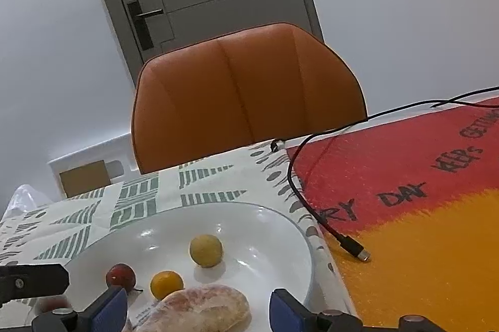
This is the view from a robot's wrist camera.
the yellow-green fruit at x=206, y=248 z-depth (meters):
0.299
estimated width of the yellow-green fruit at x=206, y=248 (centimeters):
2.6
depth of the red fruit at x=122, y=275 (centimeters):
29.9
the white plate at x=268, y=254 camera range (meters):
0.272
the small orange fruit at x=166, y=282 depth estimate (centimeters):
27.7
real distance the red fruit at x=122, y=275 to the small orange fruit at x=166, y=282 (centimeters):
4.4
